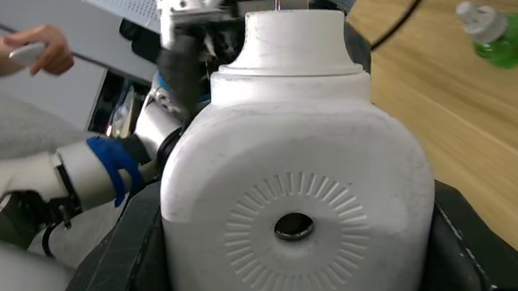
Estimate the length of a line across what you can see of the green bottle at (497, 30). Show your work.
Actual span ≈ 4.4 cm
Opposite edges: (489, 61), (502, 14)
Span in pixels = √((502 - 489)² + (61 - 14)²) = 49 px
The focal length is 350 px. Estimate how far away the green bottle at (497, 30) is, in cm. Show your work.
Depth = focal length · actual span / span in pixels = 350 · 4.4 / 49 = 31.4 cm
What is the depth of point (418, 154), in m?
0.069
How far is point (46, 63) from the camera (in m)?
0.659
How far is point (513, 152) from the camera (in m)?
0.297
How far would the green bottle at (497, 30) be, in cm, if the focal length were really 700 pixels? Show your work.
Depth = focal length · actual span / span in pixels = 700 · 4.4 / 49 = 62.9 cm
